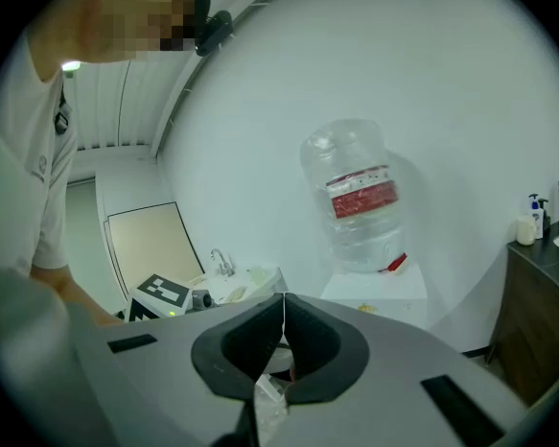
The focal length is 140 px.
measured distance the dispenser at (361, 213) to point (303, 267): 20.5 in.
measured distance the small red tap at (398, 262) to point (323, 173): 12.7 in.
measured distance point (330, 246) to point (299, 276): 17.5 in.
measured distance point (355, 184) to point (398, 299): 11.7 in.
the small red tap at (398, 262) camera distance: 12.8 in.
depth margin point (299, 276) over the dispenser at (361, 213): 18.7 in.
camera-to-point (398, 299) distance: 10.3 in.
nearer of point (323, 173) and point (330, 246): Point (323, 173).
